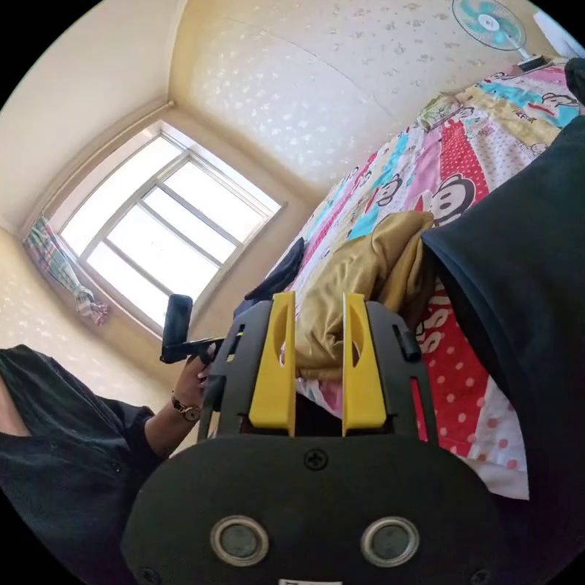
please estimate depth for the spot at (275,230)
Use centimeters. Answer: Maybe 221.8 centimeters.
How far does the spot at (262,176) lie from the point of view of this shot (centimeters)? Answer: The depth is 227.0 centimeters.
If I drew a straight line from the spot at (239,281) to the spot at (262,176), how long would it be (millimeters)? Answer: ~1322 millimeters
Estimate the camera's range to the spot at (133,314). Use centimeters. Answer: Looks like 168.2 centimeters.
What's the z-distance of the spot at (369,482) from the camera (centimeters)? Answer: It's roughly 3.5 centimeters from the lens.
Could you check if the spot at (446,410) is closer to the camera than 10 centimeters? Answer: No
